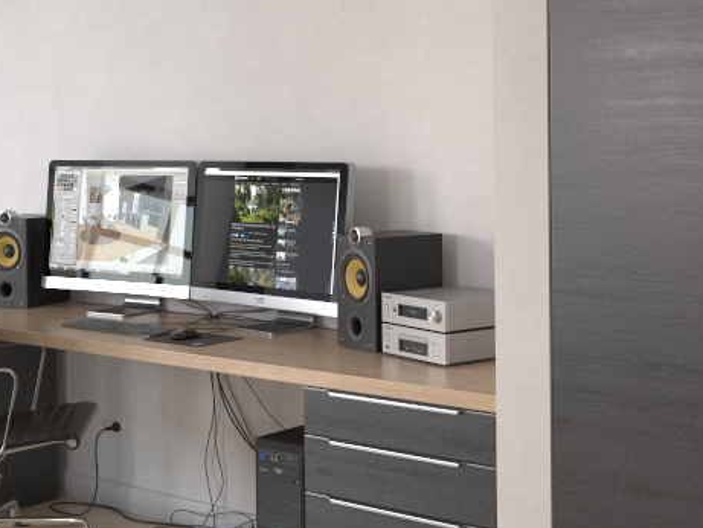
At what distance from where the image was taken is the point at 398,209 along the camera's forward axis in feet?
13.5

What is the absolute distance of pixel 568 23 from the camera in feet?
9.85

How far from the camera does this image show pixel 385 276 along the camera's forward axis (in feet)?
12.6

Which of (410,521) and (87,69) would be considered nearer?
(410,521)

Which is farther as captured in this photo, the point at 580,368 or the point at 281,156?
the point at 281,156

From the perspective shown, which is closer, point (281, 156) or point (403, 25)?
point (403, 25)

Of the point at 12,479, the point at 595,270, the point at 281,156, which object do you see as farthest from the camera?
the point at 12,479

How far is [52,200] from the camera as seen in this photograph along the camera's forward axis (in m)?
4.95

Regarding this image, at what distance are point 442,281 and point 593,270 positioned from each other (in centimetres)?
106

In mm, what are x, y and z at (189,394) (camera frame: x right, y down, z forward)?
(-563, 452, 4805)

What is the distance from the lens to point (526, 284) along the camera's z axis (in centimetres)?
313

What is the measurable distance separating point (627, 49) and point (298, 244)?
154 cm

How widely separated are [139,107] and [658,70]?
245cm

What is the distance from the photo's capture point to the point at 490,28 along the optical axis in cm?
385

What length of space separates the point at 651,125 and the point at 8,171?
127 inches

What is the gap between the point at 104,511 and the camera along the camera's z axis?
199 inches

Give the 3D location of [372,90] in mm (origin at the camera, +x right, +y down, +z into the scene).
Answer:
(66, -535, 4153)

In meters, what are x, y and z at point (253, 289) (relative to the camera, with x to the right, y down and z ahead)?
(-0.31, 0.08, 4.33)

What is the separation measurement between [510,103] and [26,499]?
2.84 metres

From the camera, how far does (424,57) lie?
401 cm

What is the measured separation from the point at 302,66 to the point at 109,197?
0.92 meters

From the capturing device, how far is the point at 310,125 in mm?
4334

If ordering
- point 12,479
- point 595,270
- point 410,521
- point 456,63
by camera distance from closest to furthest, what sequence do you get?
point 595,270
point 410,521
point 456,63
point 12,479
